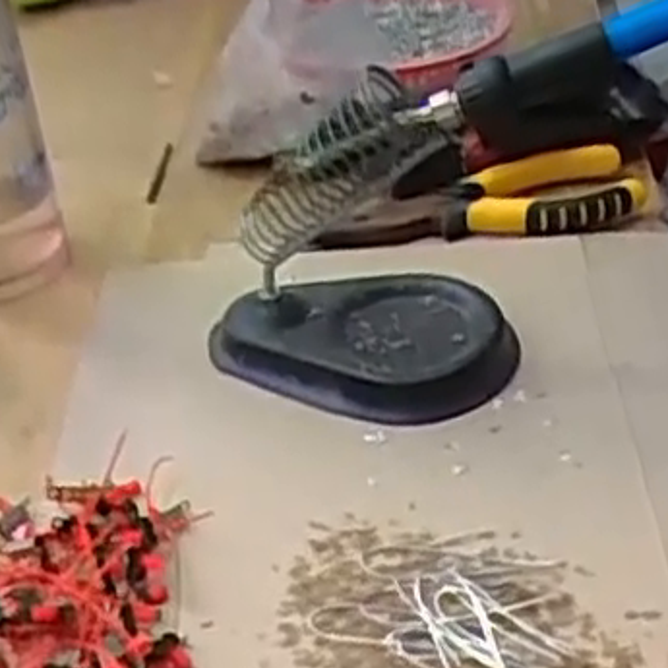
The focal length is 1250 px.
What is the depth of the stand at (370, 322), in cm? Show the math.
Opposite edges: (367, 66), (367, 421)
Physical size ~ 13.0 cm
Size in pixels = 421 - 66 = 355 px
Depth = focal length * physical size / size in pixels = 1250 * 13.0 / 355 = 45.8 cm
